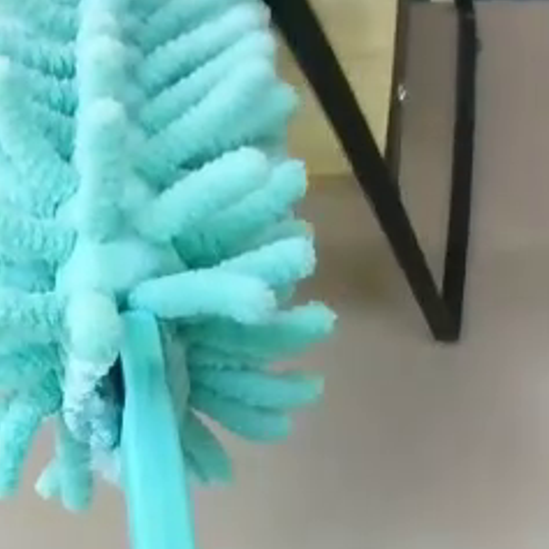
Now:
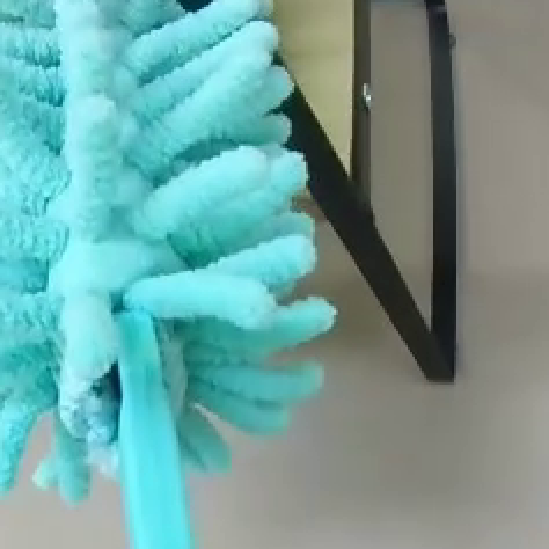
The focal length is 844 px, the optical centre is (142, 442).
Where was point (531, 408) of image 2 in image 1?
[529, 371]
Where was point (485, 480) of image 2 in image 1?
[485, 430]
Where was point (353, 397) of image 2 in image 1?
[374, 351]
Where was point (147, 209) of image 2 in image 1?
moved
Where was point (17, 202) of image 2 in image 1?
moved
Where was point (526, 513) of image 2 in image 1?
[520, 460]
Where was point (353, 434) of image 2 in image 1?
[372, 383]
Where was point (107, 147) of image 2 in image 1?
moved
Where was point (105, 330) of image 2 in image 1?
moved
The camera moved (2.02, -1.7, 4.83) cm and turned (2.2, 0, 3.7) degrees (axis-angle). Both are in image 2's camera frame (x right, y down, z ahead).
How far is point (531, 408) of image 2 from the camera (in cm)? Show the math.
Match in image 1: (529, 371)
Lens distortion: too large to triangulate
Depth ≈ 31.5 cm
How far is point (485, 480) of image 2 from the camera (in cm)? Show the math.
Match in image 1: (485, 430)
Lens distortion: too large to triangulate
Depth ≈ 32.2 cm
